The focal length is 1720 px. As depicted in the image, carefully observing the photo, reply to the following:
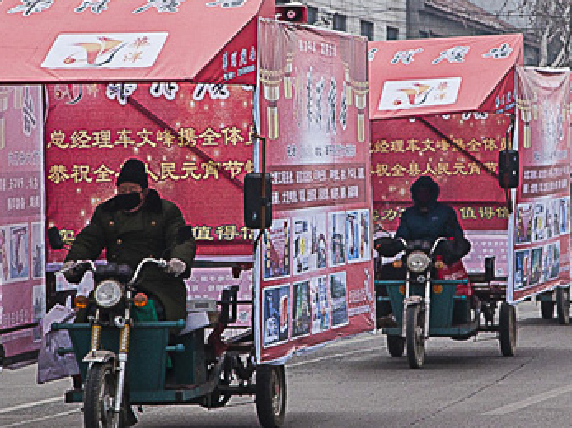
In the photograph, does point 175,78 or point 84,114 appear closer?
point 175,78

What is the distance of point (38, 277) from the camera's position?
13186mm

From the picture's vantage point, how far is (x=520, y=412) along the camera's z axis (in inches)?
529

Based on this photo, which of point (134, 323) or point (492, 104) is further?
point (492, 104)

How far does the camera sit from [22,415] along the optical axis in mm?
13827

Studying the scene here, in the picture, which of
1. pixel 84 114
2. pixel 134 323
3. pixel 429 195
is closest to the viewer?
pixel 134 323

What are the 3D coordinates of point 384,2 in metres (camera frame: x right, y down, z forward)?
(3.22, -6.89, 55.87)

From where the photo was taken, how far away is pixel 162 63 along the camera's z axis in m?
11.8

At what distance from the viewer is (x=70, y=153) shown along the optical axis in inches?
553

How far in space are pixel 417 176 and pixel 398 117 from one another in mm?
1162

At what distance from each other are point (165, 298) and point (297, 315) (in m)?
1.60

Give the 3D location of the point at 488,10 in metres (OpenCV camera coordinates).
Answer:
(8.95, -8.99, 75.69)

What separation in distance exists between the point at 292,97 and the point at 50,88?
223 cm

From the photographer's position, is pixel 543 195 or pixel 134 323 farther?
pixel 543 195

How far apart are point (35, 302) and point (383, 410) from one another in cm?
291

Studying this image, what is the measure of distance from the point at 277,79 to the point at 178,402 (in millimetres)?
2477

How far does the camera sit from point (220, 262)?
13.9 metres

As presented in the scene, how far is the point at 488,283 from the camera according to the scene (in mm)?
18673

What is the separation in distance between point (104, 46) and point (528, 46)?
57.3m

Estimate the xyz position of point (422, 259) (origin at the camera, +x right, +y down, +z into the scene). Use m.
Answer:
(1.36, 0.45, 17.17)

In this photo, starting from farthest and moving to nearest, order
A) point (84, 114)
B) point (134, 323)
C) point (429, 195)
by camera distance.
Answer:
point (429, 195) > point (84, 114) > point (134, 323)

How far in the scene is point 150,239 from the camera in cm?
1190

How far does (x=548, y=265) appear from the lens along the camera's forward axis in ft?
67.0
